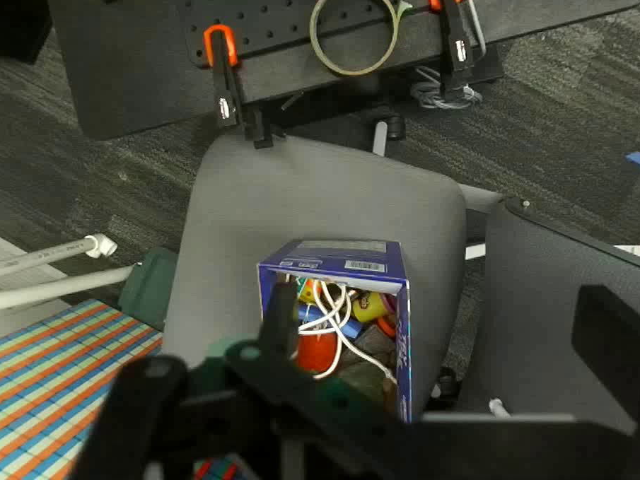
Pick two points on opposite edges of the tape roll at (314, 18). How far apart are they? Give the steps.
Actual size: about 8.7 cm
Edges: (312, 12), (395, 46)
Apparent size = sqrt((395 - 312)^2 + (46 - 12)^2) = 90 px
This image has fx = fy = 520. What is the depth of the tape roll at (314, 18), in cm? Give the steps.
Depth = focal length * actual size / apparent size = 520 * 8.7 / 90 = 50.3 cm
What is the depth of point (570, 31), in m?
1.197
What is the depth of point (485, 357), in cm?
63.4
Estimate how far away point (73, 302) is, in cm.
126.4
